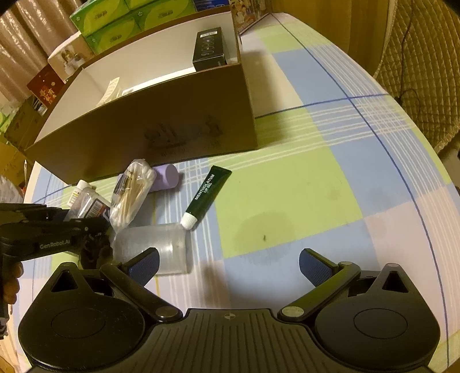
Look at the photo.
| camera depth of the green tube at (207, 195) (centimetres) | 23.1 |
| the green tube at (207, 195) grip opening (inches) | 0.8 |
